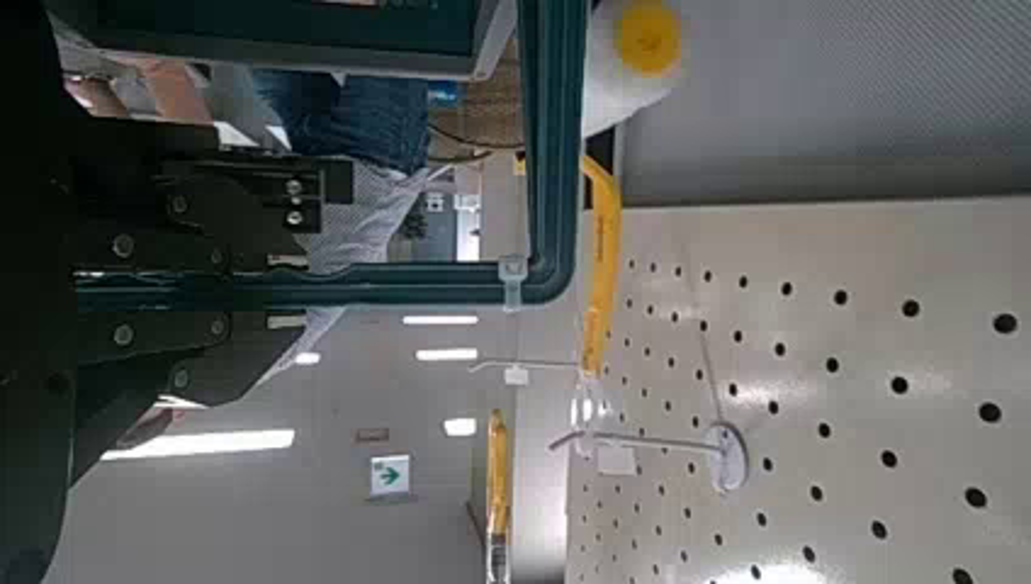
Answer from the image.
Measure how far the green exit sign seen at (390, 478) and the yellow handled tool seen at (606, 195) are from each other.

132.7 inches

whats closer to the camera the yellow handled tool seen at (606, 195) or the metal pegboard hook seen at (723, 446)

The yellow handled tool

